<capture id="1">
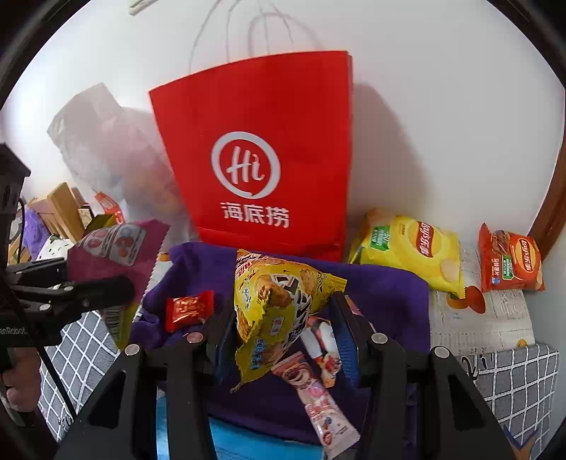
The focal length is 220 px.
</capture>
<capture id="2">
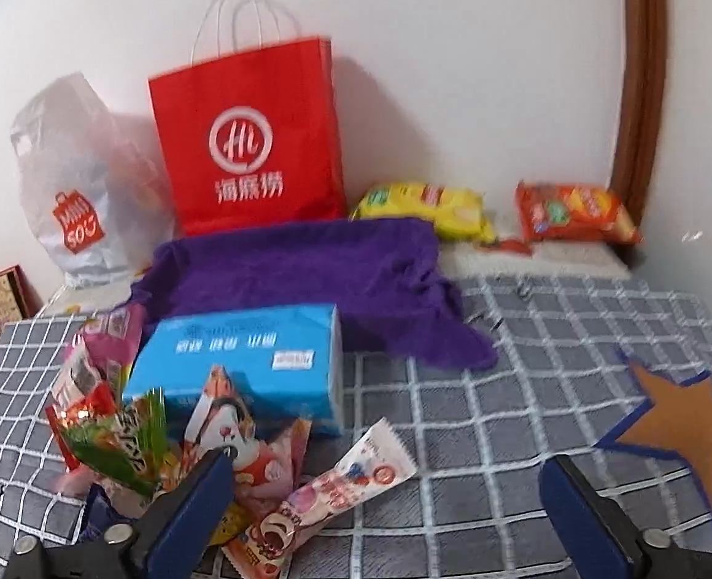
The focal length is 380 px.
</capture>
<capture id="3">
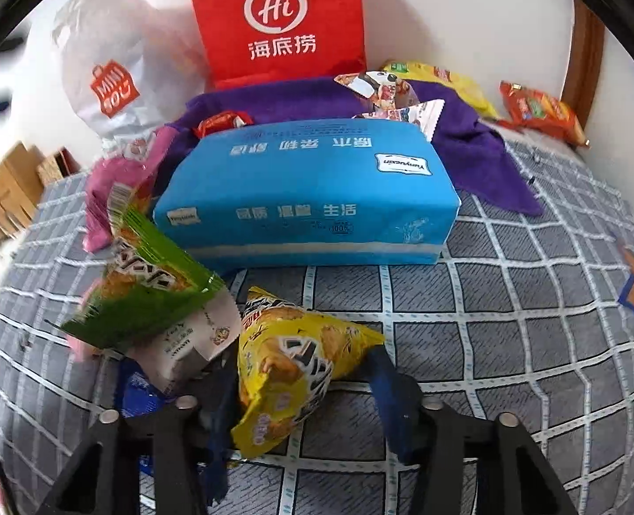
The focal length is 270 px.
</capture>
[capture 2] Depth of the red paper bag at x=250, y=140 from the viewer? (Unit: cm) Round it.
approx. 44 cm
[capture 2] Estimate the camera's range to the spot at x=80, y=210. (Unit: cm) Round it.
approx. 44 cm
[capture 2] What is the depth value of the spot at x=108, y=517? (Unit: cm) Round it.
approx. 16 cm
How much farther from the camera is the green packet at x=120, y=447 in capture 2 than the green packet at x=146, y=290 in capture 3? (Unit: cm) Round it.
7 cm
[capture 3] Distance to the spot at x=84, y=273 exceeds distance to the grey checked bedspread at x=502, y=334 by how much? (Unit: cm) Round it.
approx. 5 cm
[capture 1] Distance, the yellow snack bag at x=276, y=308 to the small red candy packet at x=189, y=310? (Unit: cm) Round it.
approx. 21 cm
